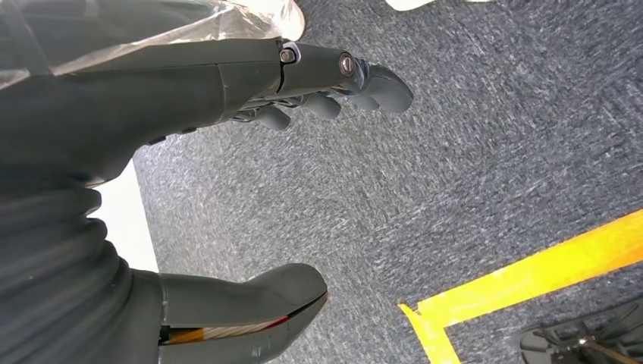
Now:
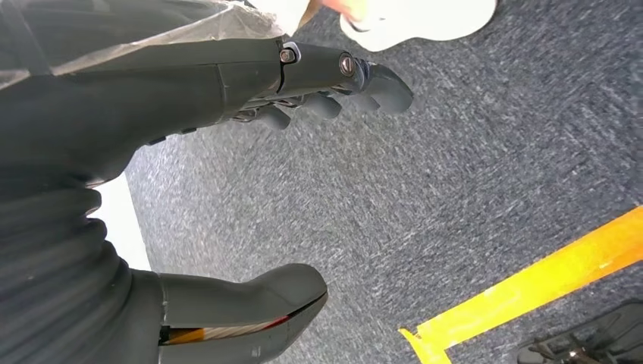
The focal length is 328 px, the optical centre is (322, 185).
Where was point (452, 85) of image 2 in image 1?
[483, 52]
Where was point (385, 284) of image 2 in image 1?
[388, 258]
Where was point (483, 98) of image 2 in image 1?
[515, 68]
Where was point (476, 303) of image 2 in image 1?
[483, 284]
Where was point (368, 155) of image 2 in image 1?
[382, 124]
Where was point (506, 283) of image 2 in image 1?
[516, 266]
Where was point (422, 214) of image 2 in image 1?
[435, 188]
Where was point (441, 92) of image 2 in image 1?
[470, 60]
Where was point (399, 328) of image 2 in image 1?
[398, 303]
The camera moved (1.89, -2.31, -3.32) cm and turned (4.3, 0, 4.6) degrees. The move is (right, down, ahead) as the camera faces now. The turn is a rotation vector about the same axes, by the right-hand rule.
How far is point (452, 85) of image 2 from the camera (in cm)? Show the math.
Same point in image 1: (483, 52)
Lens distortion: small
Without the rotation = (483, 52) rotated by (-4.3, 0, -4.6) degrees = (469, 68)
Shift in x = 469 − 452 = 17 px
Pixels from centre = 469 − 322 = 147 px
Depth = (focal length × move right − pixels from centre × move ahead) / shift = (328 × 1.89 − 147 × (-3.32)) / 17 = (619.92 − (-488.04)) / 17 = 1107.96 / 17 = 65.2 cm
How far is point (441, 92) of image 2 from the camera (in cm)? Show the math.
Same point in image 1: (470, 60)
Lens distortion: small
Without the rotation = (470, 60) rotated by (-4.3, 0, -4.6) degrees = (457, 76)
Shift in x = 457 − 441 = 16 px
Pixels from centre = 457 − 322 = 135 px
Depth = (focal length × move right − pixels from centre × move ahead) / shift = (328 × 1.89 − 135 × (-3.32)) / 16 = (619.92 − (-448.2)) / 16 = 1068.12 / 16 = 66.8 cm
